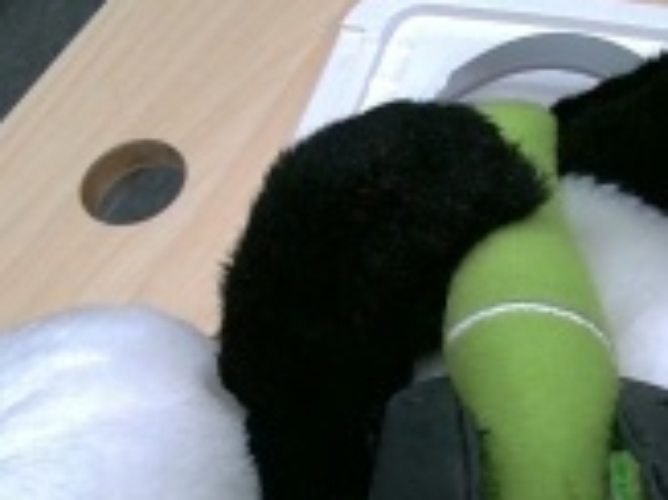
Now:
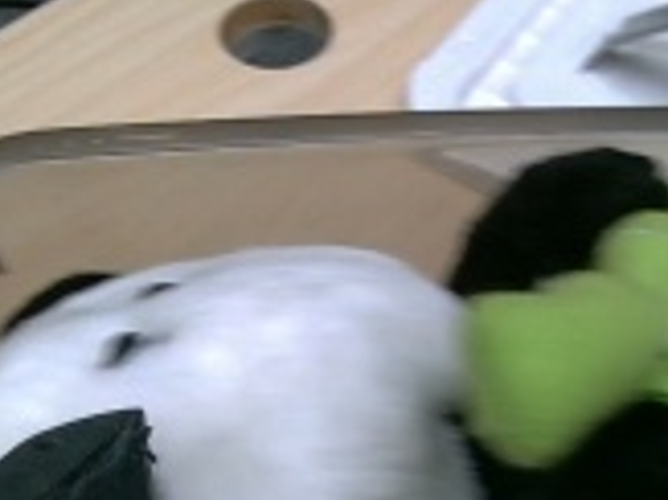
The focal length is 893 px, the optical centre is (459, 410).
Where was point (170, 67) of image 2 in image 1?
[46, 250]
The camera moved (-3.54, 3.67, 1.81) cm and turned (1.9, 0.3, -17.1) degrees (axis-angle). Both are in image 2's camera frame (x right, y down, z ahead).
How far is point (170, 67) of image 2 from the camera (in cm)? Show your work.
Same point in image 1: (46, 250)
Lens distortion: small
Corrected for the turn = (46, 250) rotated by (-1.9, -0.3, 17.1) degrees = (104, 165)
Parallax in y = 165 − 67 = 98 px
Pixels from centre = 165 − 410 = -245 px
Depth = (focal length × move down − pixels from centre × move ahead) / parallax = (893 × 3.67 − (-245) × 1.81) / 98 = (3277.31 − (-443.45)) / 98 = 3720.76 / 98 = 38.0 cm
